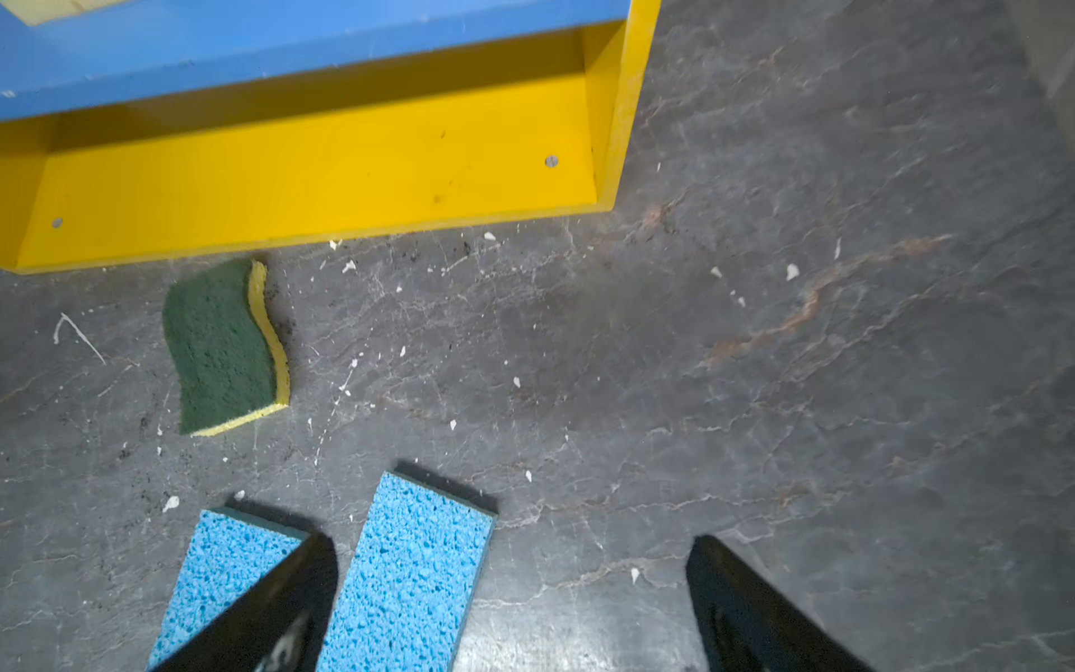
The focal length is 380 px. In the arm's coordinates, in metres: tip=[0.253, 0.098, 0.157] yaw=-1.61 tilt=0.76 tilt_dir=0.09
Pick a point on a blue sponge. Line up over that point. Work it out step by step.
Blue sponge: at (420, 554)
Going straight down, the gripper lands at: (549, 495)
Error right in the picture ≈ -0.077 m
Error up in the picture ≈ -0.031 m
Picture right, in the arm's axes = (cos(yaw), sin(yaw)) = (cos(-1.61), sin(-1.61)) = (-0.039, -0.999)
Picture up, in the arm's axes = (-sin(yaw), cos(yaw)) = (0.999, -0.039)
Move = error right × picture right + error up × picture up = -0.077 × (-0.039, -0.999) + (-0.031) × (0.999, -0.039) = (-0.028, 0.078) m
Target = tip + move = (0.253, 0.098) + (-0.028, 0.078) = (0.225, 0.176) m
Length of the move = √((-0.028)² + 0.078²) = 0.083 m
Lined up before moving (within 0.02 m)? 0.083 ≥ 0.02, so no
